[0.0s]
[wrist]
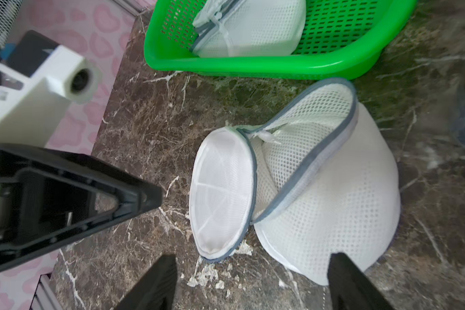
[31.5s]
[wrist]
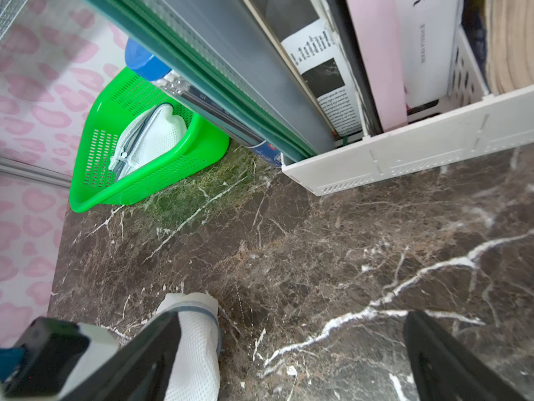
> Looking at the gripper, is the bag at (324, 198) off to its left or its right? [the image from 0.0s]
right
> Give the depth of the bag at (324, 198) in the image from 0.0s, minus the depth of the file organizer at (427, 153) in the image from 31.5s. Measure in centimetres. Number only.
-3.0
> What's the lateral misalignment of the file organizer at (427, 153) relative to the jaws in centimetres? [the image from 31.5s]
right by 12.6
